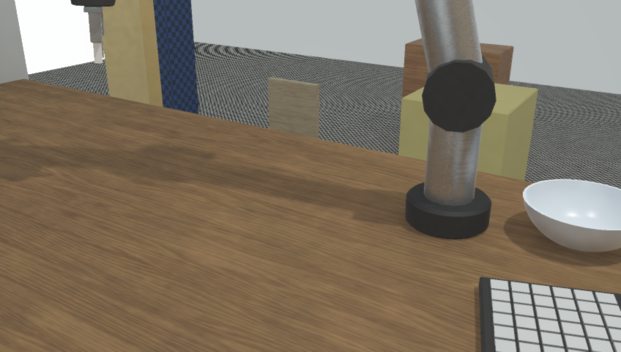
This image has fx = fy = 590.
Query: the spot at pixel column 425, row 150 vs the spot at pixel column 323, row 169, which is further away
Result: spot at pixel column 425, row 150
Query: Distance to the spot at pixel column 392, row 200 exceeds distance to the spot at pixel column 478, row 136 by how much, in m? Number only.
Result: 0.119
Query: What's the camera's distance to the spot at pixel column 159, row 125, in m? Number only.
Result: 1.097
